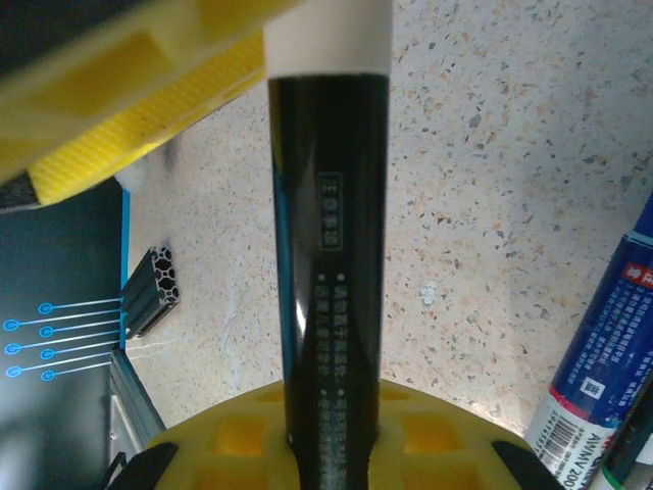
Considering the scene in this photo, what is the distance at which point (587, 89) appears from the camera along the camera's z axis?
12.1cm

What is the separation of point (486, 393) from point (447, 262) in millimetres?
52

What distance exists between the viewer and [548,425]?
0.384 feet

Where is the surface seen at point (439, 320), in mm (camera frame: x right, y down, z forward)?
(46, 29, 166)

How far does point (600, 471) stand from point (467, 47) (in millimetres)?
146

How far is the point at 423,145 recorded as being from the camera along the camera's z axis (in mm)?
167

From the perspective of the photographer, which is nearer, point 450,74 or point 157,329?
point 450,74

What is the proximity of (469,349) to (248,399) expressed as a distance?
106 millimetres

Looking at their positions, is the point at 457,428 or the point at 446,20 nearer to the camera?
the point at 457,428

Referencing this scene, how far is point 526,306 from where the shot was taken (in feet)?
0.45

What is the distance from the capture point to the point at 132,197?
0.51 meters

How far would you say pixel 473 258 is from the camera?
152 millimetres

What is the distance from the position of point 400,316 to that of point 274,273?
10.4cm

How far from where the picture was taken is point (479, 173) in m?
0.15

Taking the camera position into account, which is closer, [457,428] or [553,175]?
[457,428]

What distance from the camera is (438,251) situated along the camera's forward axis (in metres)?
0.16

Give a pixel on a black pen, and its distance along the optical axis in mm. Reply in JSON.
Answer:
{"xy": [329, 255], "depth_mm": 54}

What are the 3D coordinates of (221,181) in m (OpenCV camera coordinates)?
(-0.082, -0.053, 0.310)
